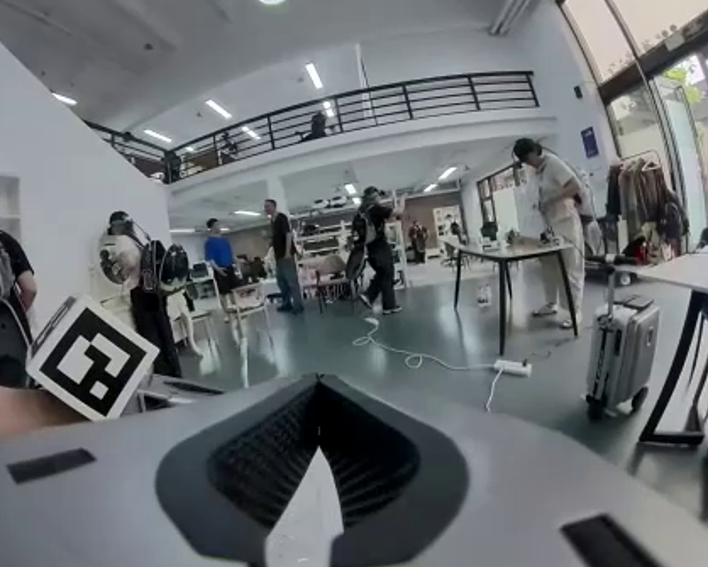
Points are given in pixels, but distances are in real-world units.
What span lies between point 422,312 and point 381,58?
5250mm

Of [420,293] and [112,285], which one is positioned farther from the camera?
[420,293]

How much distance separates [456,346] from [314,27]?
19.665ft

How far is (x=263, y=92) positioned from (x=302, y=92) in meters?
1.132

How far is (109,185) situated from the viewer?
1842mm

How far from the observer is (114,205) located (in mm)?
1920

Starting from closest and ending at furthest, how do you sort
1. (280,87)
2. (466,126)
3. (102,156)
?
(102,156), (466,126), (280,87)

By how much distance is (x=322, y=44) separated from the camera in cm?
383.2

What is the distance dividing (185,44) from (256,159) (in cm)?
368.0

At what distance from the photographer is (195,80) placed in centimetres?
409.8

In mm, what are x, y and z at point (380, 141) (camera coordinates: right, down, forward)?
(500, -2428, 4017)

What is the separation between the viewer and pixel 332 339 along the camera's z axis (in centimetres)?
277.3

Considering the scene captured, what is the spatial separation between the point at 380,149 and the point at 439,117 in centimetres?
115.0

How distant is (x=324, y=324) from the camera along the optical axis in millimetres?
3343

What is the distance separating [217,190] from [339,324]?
3747mm

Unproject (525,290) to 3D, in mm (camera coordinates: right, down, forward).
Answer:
(2338, 131, 3226)

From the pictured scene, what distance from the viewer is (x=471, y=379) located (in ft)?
5.328

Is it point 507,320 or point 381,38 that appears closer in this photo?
point 507,320

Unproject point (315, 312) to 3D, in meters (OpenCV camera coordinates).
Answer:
(-0.595, 0.461, 4.020)

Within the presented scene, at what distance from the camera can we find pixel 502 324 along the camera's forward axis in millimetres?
1828

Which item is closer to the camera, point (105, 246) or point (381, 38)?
point (105, 246)

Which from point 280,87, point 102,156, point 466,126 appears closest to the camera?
point 102,156

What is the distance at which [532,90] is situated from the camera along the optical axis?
138.32 inches
